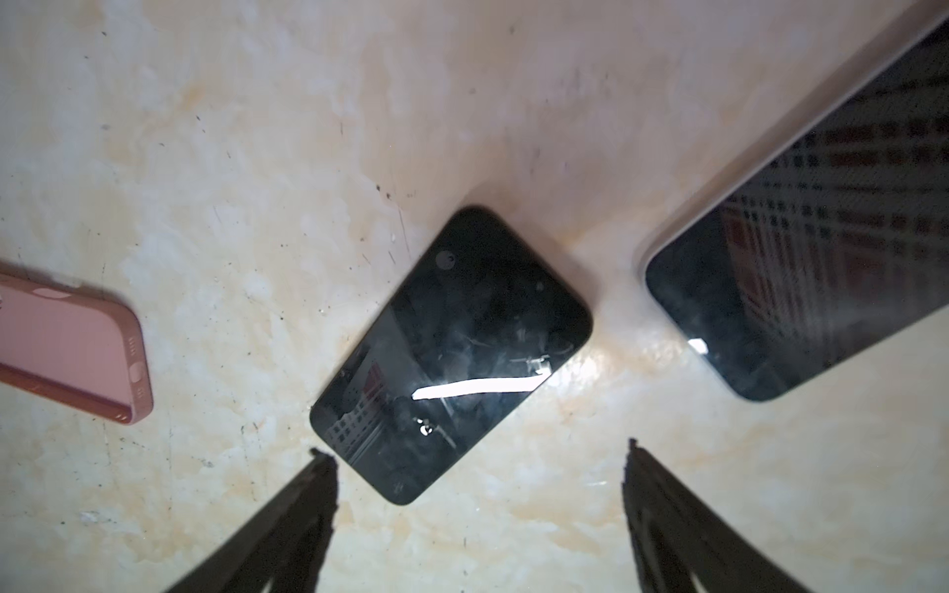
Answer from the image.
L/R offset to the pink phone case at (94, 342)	0.237m left
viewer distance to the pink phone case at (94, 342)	0.204m
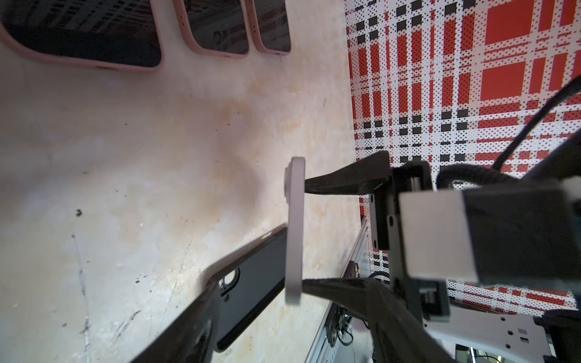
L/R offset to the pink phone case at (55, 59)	0.124m left
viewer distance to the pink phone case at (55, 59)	0.107m
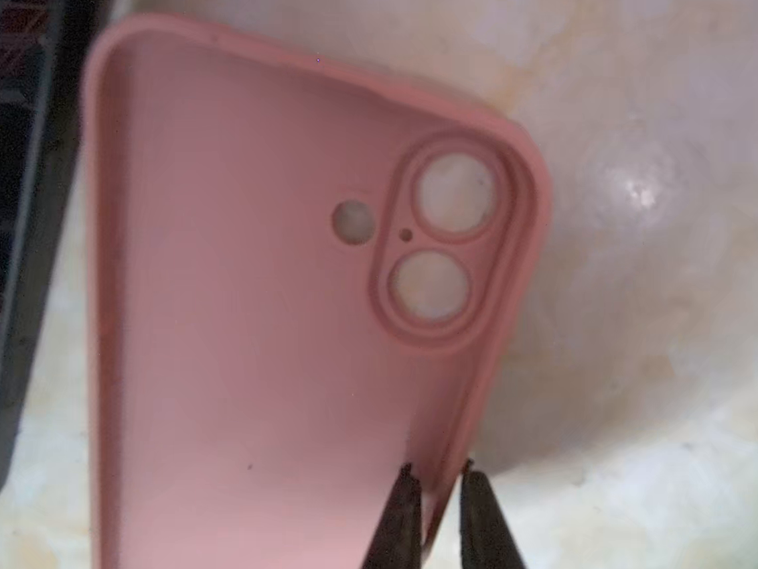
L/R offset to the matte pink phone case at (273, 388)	0.034m left
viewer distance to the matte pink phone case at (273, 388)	0.095m
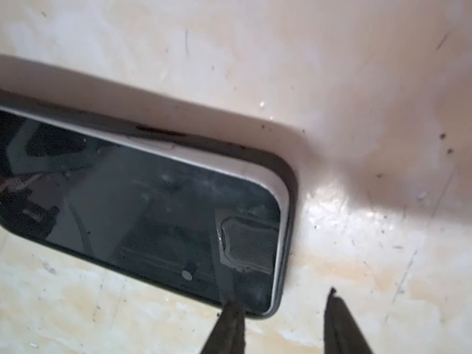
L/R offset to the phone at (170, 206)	0.042m left
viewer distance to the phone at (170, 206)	0.125m
